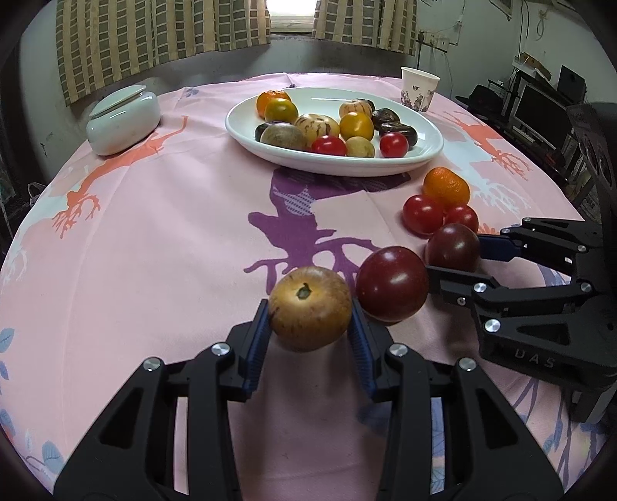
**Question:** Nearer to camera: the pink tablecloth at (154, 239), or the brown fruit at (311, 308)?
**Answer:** The brown fruit

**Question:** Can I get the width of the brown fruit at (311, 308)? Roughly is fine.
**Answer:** 4 cm

